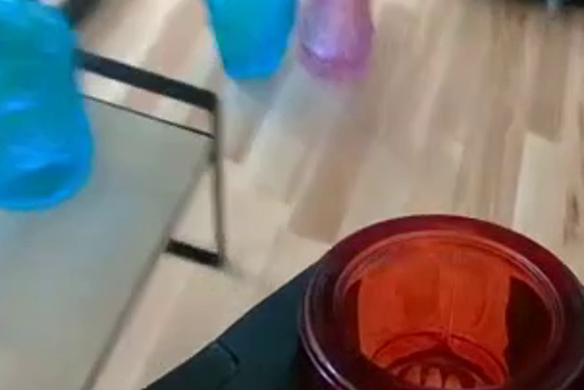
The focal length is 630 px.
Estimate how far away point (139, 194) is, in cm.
30.5
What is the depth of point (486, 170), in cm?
54.3
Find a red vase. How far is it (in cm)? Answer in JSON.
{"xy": [444, 315], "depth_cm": 9.6}
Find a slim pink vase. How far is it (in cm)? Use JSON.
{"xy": [336, 22], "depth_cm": 53.5}
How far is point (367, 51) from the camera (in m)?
0.569
